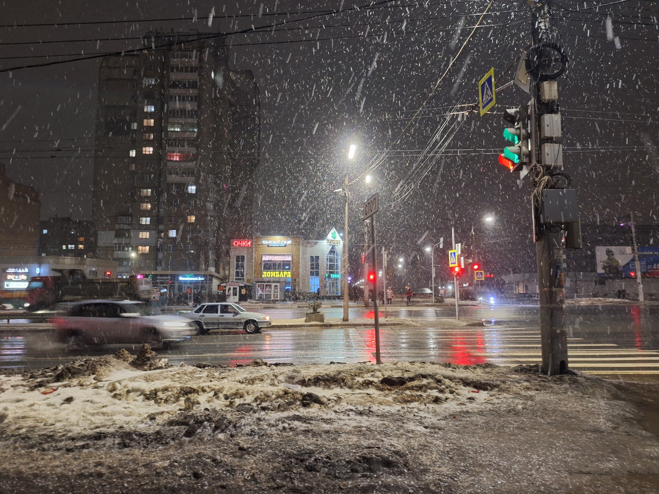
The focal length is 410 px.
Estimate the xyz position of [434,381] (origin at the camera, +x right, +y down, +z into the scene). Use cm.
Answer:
(176, 225, 683)

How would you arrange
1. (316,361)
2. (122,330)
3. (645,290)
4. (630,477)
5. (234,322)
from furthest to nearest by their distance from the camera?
(645,290), (234,322), (122,330), (316,361), (630,477)

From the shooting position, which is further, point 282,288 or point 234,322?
point 282,288

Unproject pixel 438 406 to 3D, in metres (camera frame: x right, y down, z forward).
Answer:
(1.52, 2.23, 5.69)

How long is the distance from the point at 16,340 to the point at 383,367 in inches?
602

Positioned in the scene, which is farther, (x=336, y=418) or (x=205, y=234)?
(x=205, y=234)

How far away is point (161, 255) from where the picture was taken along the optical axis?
255ft

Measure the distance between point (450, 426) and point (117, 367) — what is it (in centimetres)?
608

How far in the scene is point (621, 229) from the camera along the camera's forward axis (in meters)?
74.6

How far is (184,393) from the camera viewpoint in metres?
5.85

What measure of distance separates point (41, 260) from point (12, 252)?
26.2 meters

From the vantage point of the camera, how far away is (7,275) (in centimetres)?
5310

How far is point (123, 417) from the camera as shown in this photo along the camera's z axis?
16.7ft

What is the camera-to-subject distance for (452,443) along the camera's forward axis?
436cm

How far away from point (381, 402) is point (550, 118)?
6271 mm

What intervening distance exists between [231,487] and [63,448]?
2091mm

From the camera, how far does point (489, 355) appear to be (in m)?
11.5

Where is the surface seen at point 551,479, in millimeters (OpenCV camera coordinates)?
(1968, 2069, 3630)

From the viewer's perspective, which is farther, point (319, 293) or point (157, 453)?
point (319, 293)

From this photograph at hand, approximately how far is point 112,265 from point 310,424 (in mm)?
74933

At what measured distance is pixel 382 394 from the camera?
6.15 meters

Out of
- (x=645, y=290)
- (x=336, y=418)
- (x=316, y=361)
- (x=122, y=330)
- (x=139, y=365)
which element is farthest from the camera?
(x=645, y=290)

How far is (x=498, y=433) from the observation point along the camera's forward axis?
186 inches
